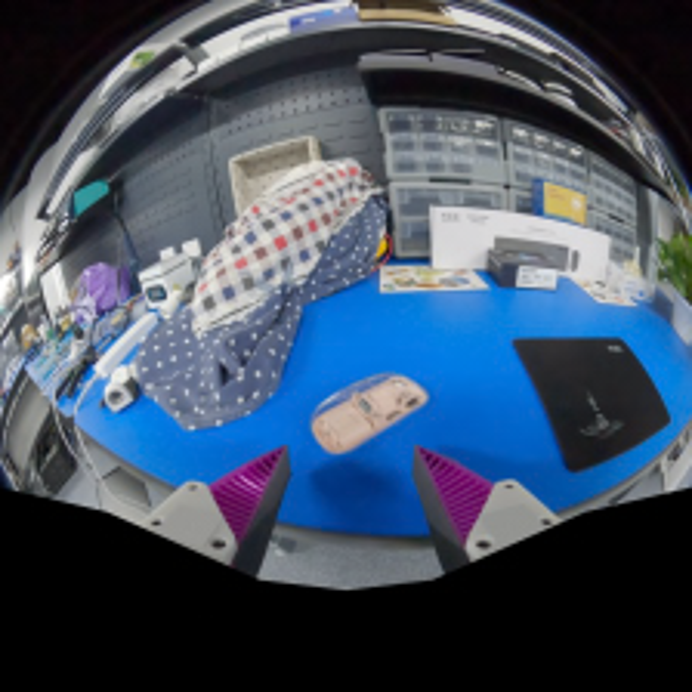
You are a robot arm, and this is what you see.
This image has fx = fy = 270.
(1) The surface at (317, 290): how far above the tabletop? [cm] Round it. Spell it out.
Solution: Two centimetres
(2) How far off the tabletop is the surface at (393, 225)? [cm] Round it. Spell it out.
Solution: Nine centimetres
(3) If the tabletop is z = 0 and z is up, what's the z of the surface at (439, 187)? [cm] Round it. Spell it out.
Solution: Nineteen centimetres
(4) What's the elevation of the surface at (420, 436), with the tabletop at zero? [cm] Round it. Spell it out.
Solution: Zero centimetres
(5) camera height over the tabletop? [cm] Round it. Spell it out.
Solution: Twenty centimetres
